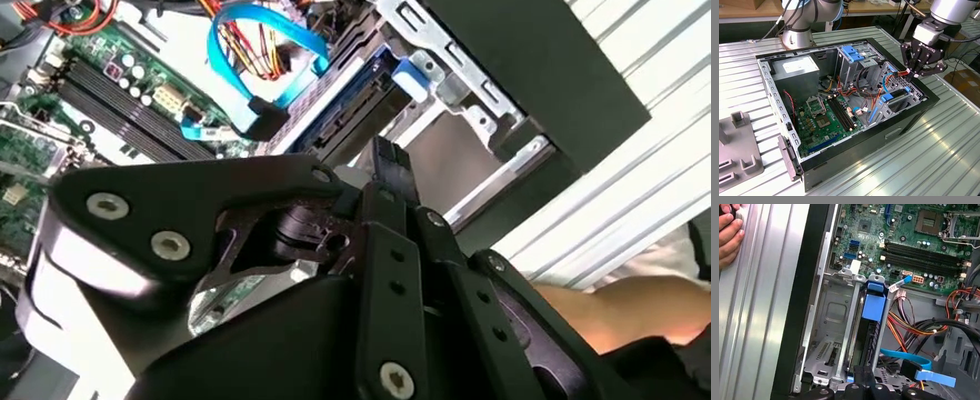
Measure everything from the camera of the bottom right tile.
Any idea how far the surface at <941, 357> is from the disk at <874, 308>? A rough figure will do.
23 cm
Okay, the disk at <874, 308> versus the green motherboard at <910, 231>: which one's closer to the camera?
The disk
From this vantage point, how far off is the surface at <881, 373>? A rough figure will do.
29 cm
Quick one: depth of the surface at <873, 394>? A rough figure will do.
10 cm
Would you say the grey drive cage at <830, 322> lies more than 90 cm from where the camera is? Answer yes or no.
No
Does the camera see the surface at <881, 309> at a greater distance than the surface at <952, 290>? Answer yes or no.
No
Need depth of the surface at <941, 357> from the camera. A rough figure will do.
35 cm
